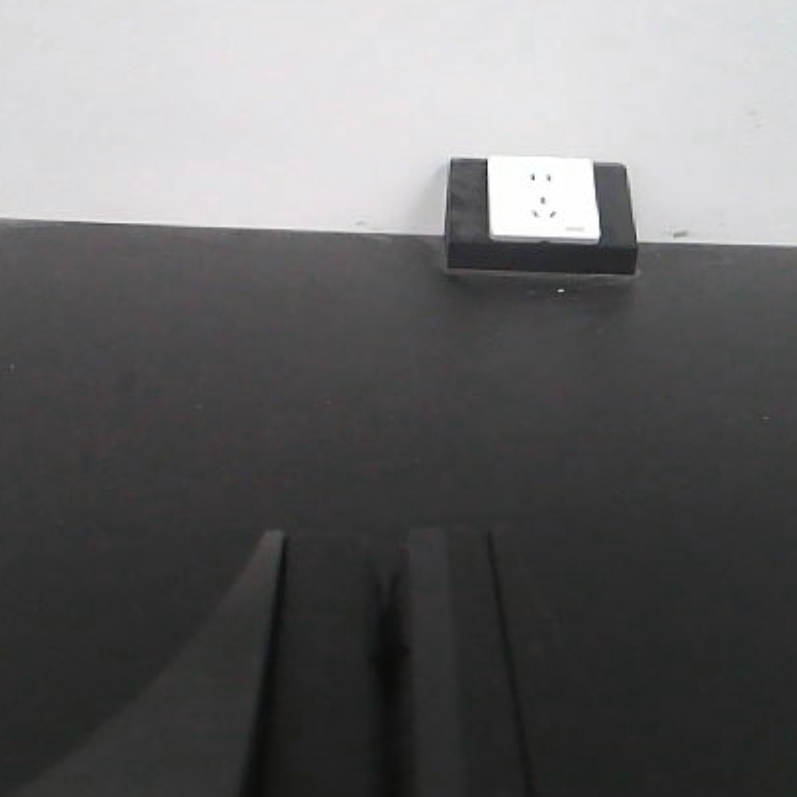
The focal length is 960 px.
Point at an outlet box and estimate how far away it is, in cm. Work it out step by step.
Pixel: (541, 198)
Edge pixels: (490, 200), (596, 200)
Size in pixels = 596 - 490 = 106 px
Actual size ≈ 8.4 cm
Depth = focal length × actual size / size in pixels = 960 × 8.4 / 106 = 76.1 cm
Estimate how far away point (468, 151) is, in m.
0.803
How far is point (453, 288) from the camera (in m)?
0.713
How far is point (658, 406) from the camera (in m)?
0.551
